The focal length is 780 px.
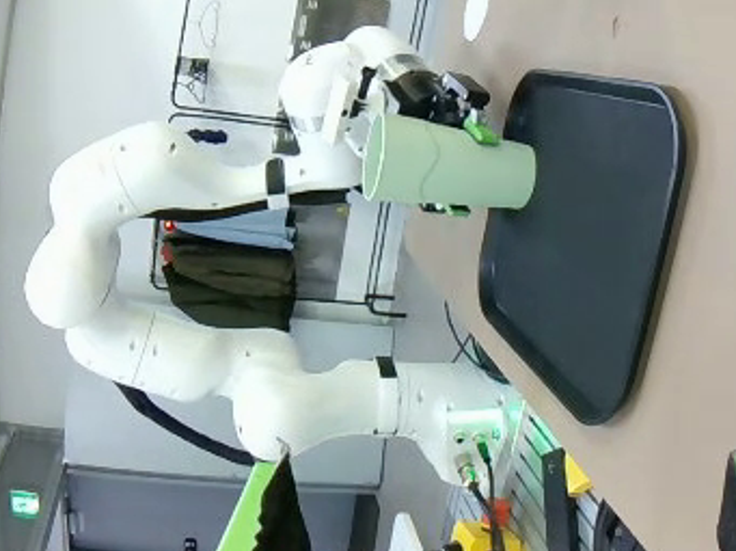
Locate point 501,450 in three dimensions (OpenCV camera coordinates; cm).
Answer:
(18.6, 24.9, 108.4)

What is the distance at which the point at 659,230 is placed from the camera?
19.79 inches

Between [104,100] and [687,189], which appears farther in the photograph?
[104,100]

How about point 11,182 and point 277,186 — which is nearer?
point 277,186

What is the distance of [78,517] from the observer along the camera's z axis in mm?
4944

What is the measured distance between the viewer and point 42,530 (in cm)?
421.4

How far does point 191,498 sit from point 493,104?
15.313 ft

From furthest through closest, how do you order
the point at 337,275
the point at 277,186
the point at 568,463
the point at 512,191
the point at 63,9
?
the point at 337,275, the point at 63,9, the point at 277,186, the point at 568,463, the point at 512,191

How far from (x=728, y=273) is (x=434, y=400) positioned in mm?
684

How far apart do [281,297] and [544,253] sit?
11.943 ft

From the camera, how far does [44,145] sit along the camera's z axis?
4080 mm

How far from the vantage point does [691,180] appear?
1.608 feet

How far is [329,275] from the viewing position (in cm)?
457.6

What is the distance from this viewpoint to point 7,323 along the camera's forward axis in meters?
4.293

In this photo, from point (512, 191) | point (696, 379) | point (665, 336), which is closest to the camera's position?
point (696, 379)

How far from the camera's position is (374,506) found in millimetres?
4882

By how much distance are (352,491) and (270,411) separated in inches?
158.98

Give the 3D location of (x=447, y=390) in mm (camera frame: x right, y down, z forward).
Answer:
(111, 162, 1098)

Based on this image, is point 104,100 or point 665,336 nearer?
point 665,336

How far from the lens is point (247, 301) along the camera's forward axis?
4259 mm

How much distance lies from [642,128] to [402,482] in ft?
12.891

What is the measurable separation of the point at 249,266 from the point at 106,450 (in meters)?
1.509

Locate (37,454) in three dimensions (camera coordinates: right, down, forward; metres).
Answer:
(-2.150, 1.130, 4.669)
